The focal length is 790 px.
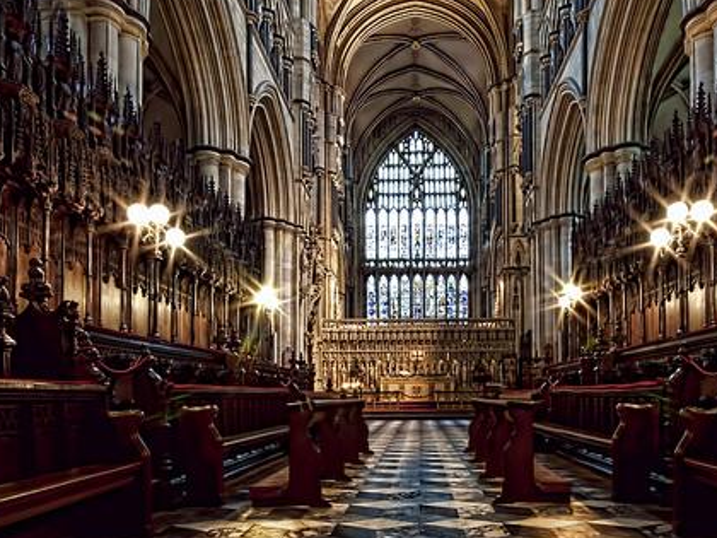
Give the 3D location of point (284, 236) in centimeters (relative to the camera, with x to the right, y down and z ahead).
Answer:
(-196, -86, 2135)

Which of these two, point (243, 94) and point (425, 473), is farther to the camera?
point (243, 94)

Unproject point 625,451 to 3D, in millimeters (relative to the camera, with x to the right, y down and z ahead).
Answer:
(1869, 1278, 5403)

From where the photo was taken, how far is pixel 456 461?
28.0 ft

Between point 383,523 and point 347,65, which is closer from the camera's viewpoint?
point 383,523

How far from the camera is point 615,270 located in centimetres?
1401

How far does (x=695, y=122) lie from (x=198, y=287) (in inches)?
331

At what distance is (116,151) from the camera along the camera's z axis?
9977mm

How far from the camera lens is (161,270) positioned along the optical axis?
39.6ft

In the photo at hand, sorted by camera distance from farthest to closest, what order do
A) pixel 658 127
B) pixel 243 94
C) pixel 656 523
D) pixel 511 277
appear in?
pixel 511 277 → pixel 658 127 → pixel 243 94 → pixel 656 523

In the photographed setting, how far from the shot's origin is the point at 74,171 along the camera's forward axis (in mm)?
8789

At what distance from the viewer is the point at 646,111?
15574 millimetres

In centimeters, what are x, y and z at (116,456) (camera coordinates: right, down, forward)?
(-128, 100, 429)

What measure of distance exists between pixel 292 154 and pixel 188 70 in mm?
7046

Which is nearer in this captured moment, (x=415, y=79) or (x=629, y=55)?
(x=629, y=55)

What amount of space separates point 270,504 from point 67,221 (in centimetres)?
502

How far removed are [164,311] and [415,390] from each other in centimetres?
1301

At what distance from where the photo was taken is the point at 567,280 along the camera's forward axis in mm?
19559

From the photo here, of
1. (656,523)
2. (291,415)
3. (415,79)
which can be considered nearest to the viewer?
(656,523)

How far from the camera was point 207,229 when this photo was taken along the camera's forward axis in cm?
1369

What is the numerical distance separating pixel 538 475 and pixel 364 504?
1.63 metres

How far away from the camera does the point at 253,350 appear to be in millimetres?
15718

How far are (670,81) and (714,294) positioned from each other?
9.86 meters
